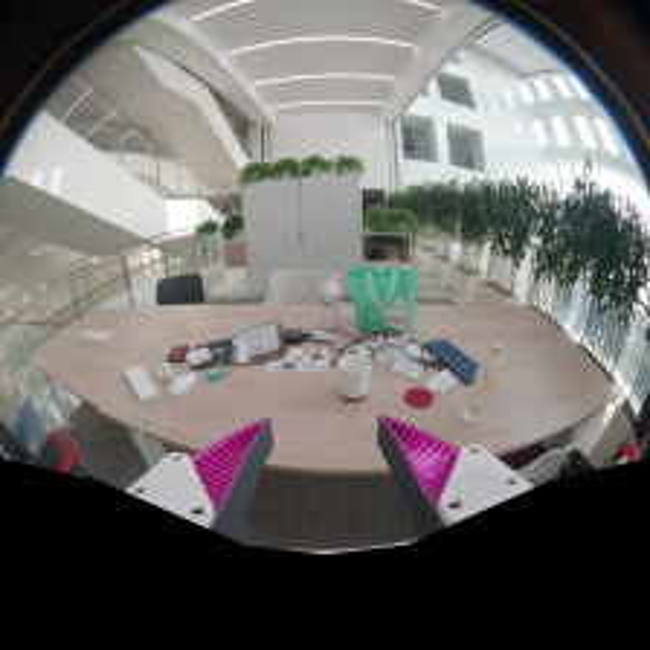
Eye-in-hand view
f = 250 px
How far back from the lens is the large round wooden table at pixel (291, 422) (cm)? approximately 60.9 cm
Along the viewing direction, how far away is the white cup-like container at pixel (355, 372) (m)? approximately 0.634 m
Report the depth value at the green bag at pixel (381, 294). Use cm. approximately 98.3 cm
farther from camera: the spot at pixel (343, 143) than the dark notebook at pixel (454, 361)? yes
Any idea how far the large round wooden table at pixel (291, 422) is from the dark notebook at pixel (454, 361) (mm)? approximately 583 mm
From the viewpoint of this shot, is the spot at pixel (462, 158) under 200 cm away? no
